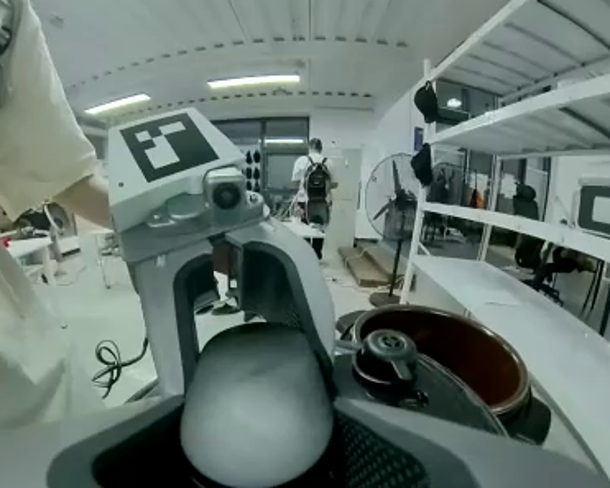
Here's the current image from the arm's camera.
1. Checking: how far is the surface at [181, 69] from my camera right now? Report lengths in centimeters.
291.2 cm.
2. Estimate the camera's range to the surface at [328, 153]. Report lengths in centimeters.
Depth: 434.3 cm.
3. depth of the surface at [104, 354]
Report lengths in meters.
Depth: 1.343 m.
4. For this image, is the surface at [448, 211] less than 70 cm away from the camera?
Nope
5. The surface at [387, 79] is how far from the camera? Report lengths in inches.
Around 143.3 in.
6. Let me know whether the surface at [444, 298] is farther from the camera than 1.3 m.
Yep
